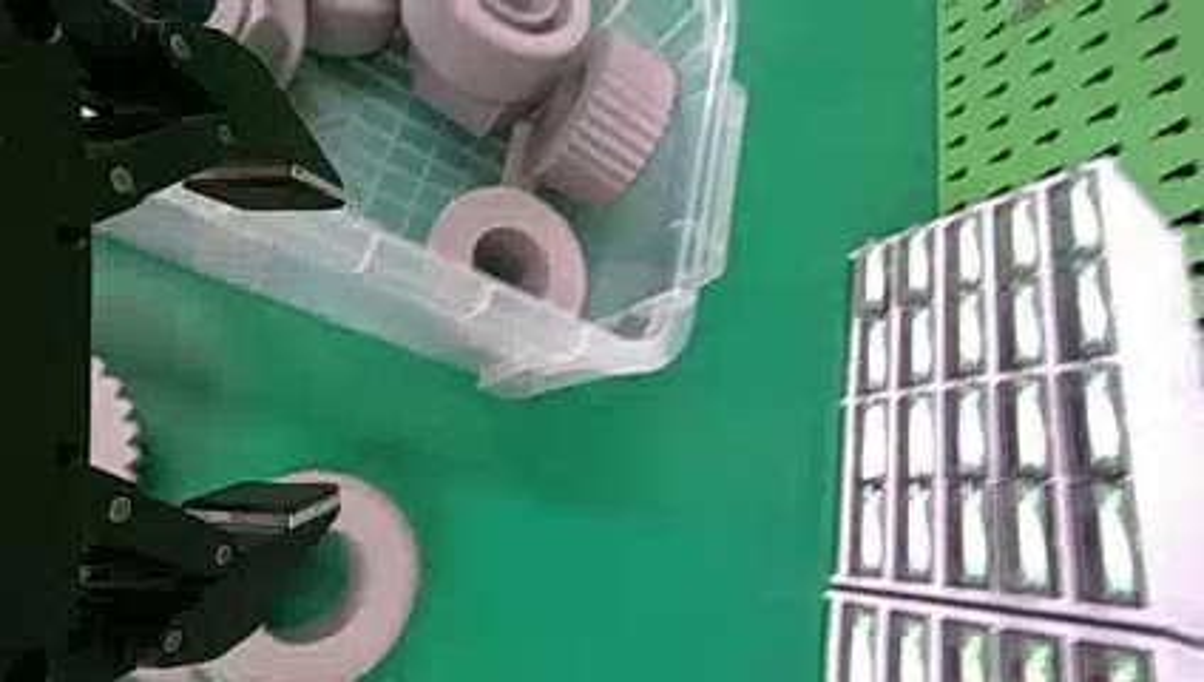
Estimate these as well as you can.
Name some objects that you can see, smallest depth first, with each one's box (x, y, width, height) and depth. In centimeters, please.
- clear plastic bin: [102, 0, 645, 398]; 23.0 cm
- beige plastic gear: [91, 358, 51, 125]; 24.1 cm
- beige plastic ring: [128, 472, 292, 210]; 28.3 cm
- beige plastic gear: [528, 28, 151, 179]; 36.3 cm
- beige plastic ring: [426, 188, 162, 125]; 36.9 cm
- white storage organizer: [832, 159, 372, 523]; 44.2 cm
- white storage organizer: [826, 591, 378, 91]; 46.9 cm
- green pegboard: [937, 0, 267, 227]; 70.9 cm

